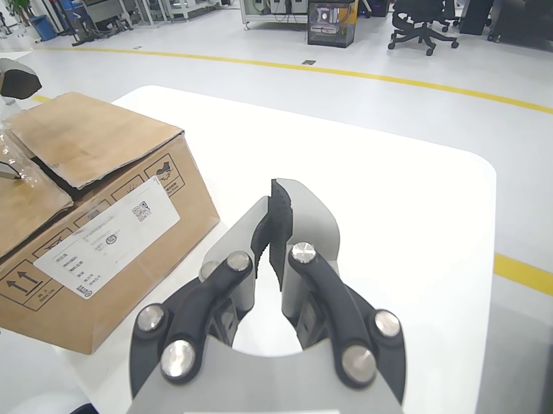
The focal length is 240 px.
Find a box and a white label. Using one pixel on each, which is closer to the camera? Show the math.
Box: pixel (66, 246), depth ≈ 20.8 cm
White label: pixel (90, 257), depth ≈ 23.0 cm
Comparison: 20.8 < 23.0
Closer: box
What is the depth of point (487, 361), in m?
0.667
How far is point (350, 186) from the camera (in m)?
0.396
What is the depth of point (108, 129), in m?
0.273
